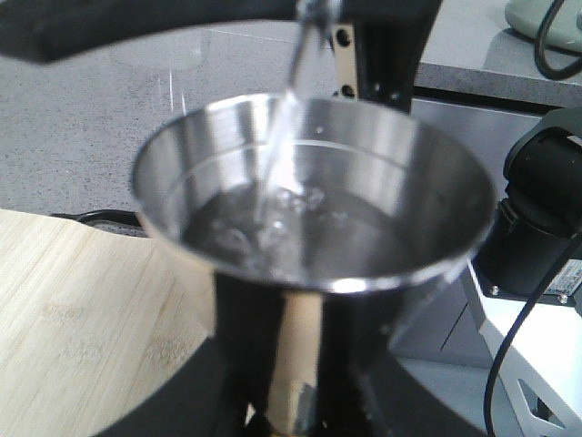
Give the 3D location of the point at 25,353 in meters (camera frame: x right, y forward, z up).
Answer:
(-0.129, 0.219, -0.074)

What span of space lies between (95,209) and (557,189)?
1.198ft

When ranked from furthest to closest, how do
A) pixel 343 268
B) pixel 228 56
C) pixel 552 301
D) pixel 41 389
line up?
pixel 228 56 → pixel 552 301 → pixel 41 389 → pixel 343 268

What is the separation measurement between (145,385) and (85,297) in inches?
2.61

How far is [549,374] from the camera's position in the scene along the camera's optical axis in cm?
39.5

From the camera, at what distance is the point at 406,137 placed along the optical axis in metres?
0.108

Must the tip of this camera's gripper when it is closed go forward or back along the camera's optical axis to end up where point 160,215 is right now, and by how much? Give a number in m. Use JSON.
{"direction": "back", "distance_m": 0.025}

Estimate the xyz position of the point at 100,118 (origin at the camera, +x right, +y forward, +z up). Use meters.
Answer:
(-0.186, 0.439, 0.079)

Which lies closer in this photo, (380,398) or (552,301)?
(380,398)

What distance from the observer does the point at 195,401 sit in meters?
0.069

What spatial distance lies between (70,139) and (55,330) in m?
0.223

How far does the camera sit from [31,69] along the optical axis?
50.0cm

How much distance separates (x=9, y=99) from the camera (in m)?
0.442

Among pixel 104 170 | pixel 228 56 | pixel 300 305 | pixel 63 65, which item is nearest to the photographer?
pixel 300 305

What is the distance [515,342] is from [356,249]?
1.218ft

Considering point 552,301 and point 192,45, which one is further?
point 192,45

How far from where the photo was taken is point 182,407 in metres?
0.067

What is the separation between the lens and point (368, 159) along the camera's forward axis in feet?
0.383

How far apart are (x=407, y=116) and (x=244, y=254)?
0.054 meters

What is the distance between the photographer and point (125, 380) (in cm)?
21.6

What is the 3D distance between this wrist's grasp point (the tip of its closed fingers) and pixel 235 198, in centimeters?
3.6

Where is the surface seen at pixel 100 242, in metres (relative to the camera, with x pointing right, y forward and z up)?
(-0.121, 0.284, -0.027)

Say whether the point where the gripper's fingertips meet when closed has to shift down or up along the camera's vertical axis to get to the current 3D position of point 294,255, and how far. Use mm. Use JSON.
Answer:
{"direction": "up", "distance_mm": 18}

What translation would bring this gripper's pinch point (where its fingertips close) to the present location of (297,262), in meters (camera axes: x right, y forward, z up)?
(0.002, 0.006, 0.016)

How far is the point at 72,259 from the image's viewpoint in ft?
0.887

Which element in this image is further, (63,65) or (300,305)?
(63,65)

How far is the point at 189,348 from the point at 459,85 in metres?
0.650
